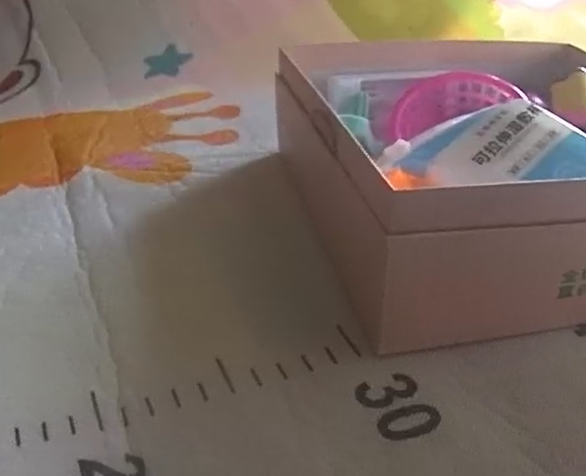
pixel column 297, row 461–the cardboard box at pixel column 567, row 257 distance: 127 millimetres
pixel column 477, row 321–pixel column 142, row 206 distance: 187 millimetres
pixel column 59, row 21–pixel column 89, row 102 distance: 140 millimetres
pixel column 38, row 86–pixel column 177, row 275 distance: 387 millimetres
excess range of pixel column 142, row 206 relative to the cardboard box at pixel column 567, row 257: 109 millimetres
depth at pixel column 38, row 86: 592 millimetres
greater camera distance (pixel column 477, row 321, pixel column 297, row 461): pixel column 477, row 321
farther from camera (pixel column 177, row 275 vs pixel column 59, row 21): pixel column 59, row 21
